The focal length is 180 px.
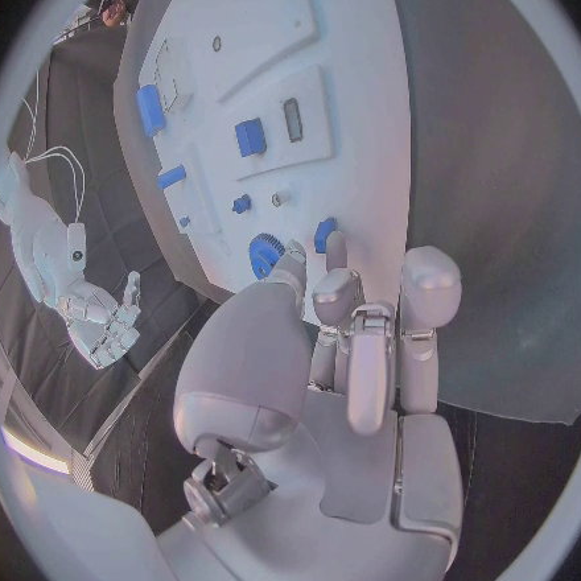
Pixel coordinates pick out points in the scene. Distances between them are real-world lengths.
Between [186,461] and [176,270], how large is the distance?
2.044ft

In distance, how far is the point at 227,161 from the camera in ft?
0.54

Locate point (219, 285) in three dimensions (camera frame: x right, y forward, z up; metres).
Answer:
(-0.155, 0.375, 0.008)

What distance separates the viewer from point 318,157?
113mm

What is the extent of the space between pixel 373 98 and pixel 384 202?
5.8cm

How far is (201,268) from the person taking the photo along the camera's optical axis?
0.40 meters

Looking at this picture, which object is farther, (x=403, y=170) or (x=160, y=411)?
(x=160, y=411)

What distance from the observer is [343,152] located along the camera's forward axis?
4.24 inches

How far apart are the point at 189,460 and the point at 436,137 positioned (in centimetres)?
94.3

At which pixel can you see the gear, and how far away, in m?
(263, 252), 0.204 m

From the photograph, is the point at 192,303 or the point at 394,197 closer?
the point at 394,197

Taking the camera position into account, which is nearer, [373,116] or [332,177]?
[373,116]

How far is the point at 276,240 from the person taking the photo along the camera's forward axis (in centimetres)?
19.5

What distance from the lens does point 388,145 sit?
8.8cm

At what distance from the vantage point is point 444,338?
5.34 inches

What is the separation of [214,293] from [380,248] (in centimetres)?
40.5

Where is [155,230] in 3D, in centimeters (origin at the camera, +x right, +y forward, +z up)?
(-47.8, 51.3, 16.5)

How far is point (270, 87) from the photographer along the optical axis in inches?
3.96
